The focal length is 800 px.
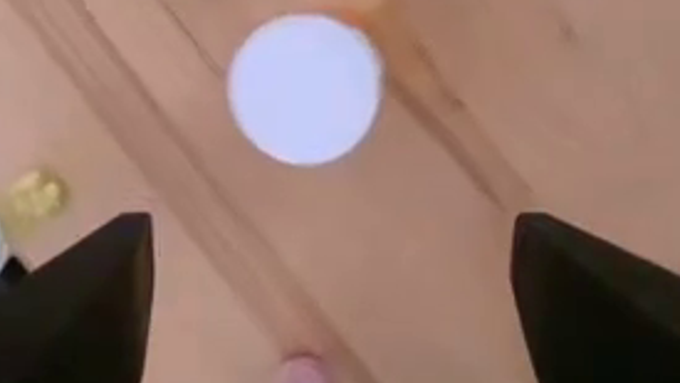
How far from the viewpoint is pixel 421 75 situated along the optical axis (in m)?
0.299

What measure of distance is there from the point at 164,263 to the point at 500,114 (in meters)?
0.147

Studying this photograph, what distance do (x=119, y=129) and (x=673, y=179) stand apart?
0.210 meters

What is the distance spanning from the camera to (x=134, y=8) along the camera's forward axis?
0.988 feet

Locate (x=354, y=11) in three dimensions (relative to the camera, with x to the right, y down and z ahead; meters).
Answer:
(0.005, -0.067, 0.294)

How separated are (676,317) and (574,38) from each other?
0.747ft

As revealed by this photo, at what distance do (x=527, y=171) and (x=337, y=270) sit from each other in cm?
8.3

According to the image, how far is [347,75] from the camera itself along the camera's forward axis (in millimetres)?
234

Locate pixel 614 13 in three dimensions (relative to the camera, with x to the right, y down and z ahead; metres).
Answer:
(0.096, -0.063, 0.286)

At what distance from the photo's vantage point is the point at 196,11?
0.982 ft

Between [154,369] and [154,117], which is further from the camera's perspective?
[154,369]

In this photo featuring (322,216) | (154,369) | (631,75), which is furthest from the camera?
(154,369)

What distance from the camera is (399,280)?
32.5cm

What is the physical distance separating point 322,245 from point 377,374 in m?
0.059

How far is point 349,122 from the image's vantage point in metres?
0.237

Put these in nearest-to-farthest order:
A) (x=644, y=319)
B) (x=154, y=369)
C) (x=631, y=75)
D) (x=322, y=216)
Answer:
(x=644, y=319) < (x=631, y=75) < (x=322, y=216) < (x=154, y=369)

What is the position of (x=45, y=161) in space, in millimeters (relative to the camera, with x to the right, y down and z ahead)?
(-121, -12, 324)

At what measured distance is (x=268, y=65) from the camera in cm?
23.6

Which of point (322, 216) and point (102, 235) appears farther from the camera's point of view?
point (322, 216)

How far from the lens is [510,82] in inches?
11.70

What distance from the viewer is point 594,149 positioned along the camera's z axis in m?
0.302

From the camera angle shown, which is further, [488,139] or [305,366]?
[305,366]

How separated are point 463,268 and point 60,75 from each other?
17.6 cm
